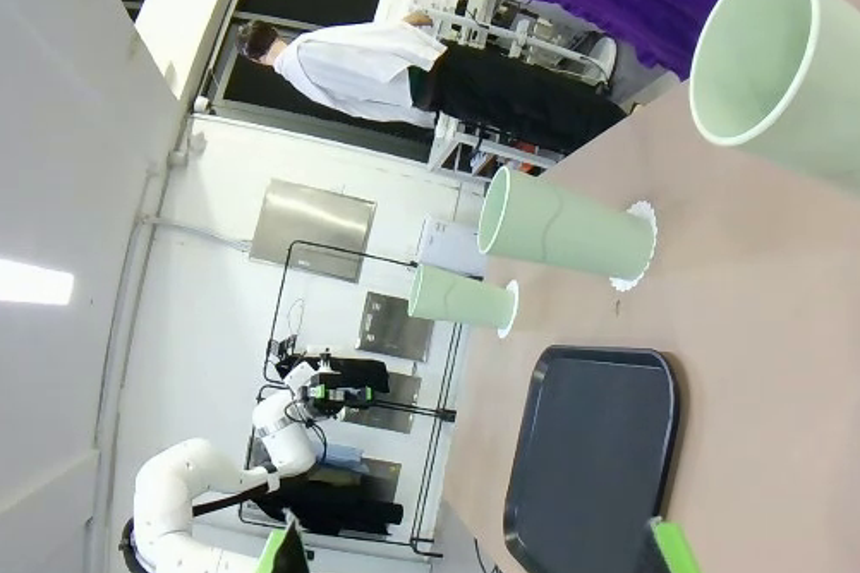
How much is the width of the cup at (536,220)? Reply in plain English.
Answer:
To grasp the cup at (536,220), the gripper must open about 72 mm.
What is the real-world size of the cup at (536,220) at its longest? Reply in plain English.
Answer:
The physical length of the cup at (536,220) comes to roughly 176 mm.
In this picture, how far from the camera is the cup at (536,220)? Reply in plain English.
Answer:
The cup at (536,220) is at a depth of 566 mm.
